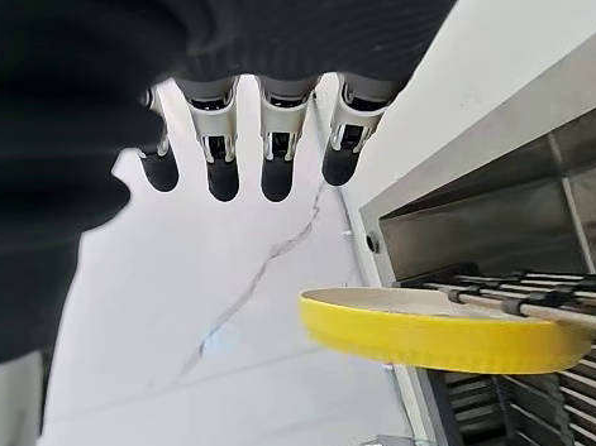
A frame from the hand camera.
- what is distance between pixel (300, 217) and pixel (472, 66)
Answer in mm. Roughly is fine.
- 374 mm.
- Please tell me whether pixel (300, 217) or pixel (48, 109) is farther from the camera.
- Pixel (300, 217).
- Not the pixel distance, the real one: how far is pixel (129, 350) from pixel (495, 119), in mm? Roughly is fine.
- 582 mm.
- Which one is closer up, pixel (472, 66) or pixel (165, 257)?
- Pixel (472, 66).
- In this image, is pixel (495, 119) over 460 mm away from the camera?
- No.
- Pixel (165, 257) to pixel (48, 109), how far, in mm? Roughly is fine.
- 608 mm.
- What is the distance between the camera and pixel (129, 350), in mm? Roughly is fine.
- 608 mm.
